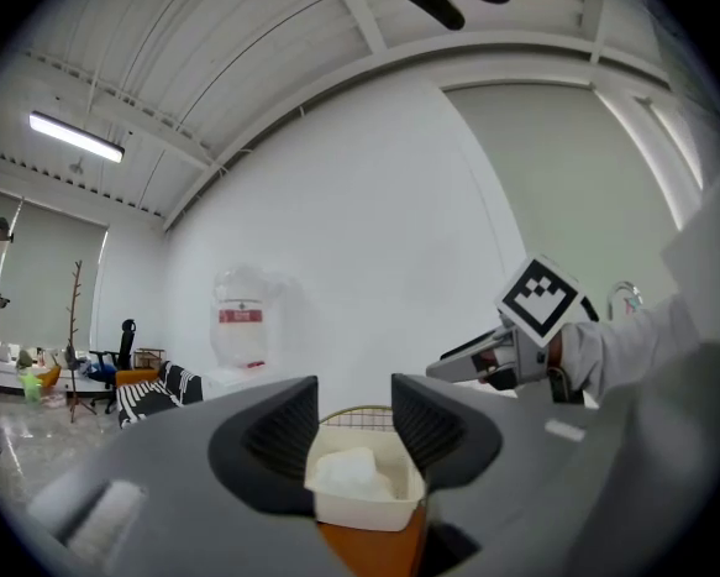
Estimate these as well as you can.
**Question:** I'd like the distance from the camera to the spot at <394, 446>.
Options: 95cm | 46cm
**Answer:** 46cm

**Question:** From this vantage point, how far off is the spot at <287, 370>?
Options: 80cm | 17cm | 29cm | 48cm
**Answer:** 80cm

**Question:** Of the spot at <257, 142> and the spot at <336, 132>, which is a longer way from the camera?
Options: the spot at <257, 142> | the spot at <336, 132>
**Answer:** the spot at <257, 142>

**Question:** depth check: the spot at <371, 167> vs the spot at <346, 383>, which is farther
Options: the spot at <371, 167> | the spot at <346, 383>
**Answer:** the spot at <371, 167>

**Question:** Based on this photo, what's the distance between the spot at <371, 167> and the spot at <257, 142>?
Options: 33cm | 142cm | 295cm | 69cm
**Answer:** 142cm

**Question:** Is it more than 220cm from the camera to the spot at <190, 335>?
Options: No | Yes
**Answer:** No

